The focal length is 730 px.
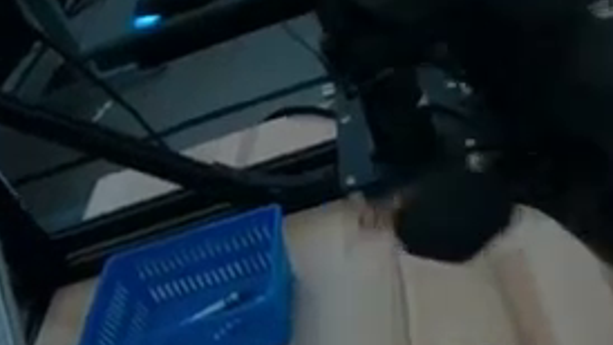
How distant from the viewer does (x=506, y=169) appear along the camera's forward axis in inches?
13.19

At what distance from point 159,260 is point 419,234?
0.330 metres

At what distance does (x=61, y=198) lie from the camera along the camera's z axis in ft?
8.993

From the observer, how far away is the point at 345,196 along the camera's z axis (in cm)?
65.3

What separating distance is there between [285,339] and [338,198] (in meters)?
0.171

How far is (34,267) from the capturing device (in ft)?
2.296

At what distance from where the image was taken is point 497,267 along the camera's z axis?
511mm

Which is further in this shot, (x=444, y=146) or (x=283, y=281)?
(x=444, y=146)

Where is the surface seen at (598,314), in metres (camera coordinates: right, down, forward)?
(0.187, 0.090, 0.442)

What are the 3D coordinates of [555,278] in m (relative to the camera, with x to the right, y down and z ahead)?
(0.172, 0.073, 0.481)

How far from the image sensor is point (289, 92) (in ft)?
9.224

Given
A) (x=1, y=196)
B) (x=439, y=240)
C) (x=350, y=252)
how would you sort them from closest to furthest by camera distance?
(x=439, y=240)
(x=350, y=252)
(x=1, y=196)

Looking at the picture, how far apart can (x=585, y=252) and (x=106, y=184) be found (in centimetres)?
54.8

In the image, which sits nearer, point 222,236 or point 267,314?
point 267,314

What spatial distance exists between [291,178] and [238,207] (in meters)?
0.055

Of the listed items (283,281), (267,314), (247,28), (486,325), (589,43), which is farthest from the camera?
(247,28)

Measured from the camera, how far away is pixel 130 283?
60.9 centimetres

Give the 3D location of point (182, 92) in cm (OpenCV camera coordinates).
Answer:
(-50.6, -32.2, 320.5)

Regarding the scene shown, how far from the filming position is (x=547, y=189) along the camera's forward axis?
0.340 metres

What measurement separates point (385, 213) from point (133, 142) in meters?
0.222

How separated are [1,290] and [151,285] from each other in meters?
0.137

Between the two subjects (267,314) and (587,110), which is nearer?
(587,110)

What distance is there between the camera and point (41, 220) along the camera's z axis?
0.731 meters
